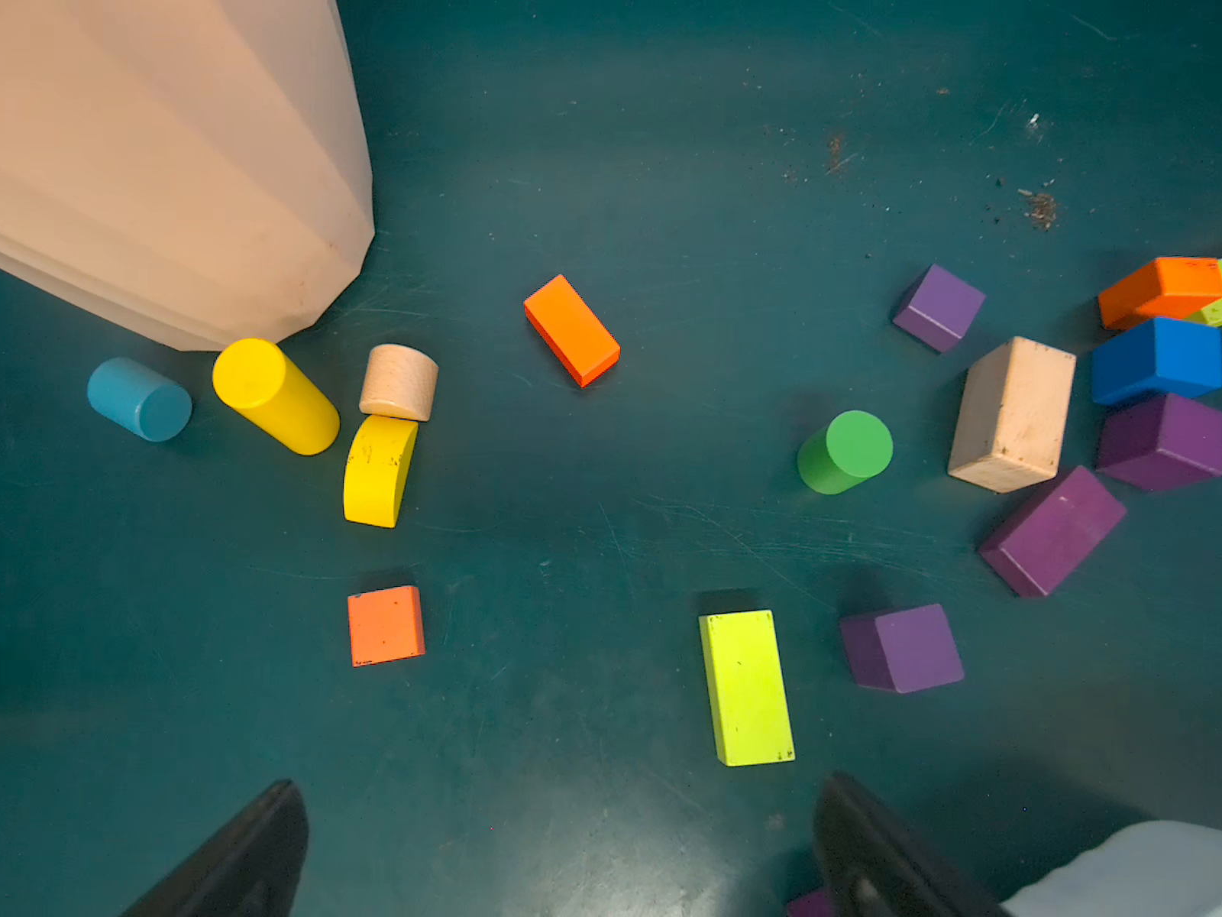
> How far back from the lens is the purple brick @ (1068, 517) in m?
0.237
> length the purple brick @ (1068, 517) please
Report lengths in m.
0.061
